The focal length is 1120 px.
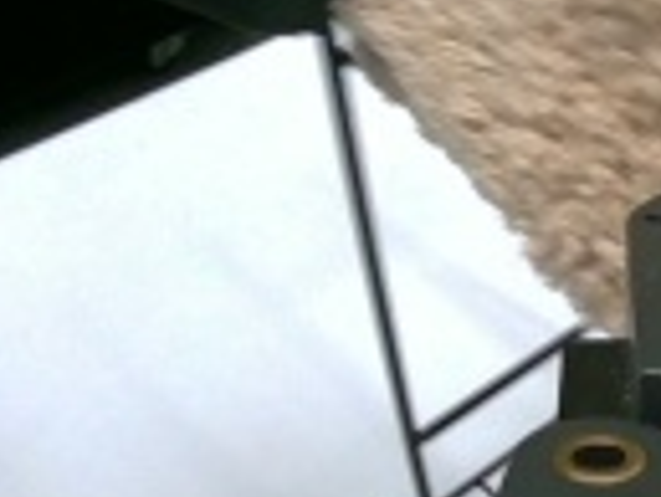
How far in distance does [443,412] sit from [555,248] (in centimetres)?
27.5

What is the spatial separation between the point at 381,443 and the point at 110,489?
0.094 m

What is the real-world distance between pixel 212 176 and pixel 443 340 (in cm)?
16.4

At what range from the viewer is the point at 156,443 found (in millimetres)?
438

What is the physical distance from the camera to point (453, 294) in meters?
0.464

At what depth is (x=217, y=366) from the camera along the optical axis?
462mm

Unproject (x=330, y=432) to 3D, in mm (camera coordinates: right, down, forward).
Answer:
(2, 67, 424)

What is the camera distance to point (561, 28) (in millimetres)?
152

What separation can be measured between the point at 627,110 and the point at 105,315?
37.6 centimetres

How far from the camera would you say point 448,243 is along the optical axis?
0.489 metres

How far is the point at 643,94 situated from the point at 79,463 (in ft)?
1.092

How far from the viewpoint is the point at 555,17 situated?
15.3cm

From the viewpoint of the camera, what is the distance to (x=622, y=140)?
0.146 m

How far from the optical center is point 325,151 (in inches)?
21.98

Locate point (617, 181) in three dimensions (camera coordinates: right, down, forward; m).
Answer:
(0.038, -0.009, 0.144)

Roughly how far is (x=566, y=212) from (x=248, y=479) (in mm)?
286

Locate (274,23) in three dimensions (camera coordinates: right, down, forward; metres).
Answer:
(-0.008, -0.034, 0.174)

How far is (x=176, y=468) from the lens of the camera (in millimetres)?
426
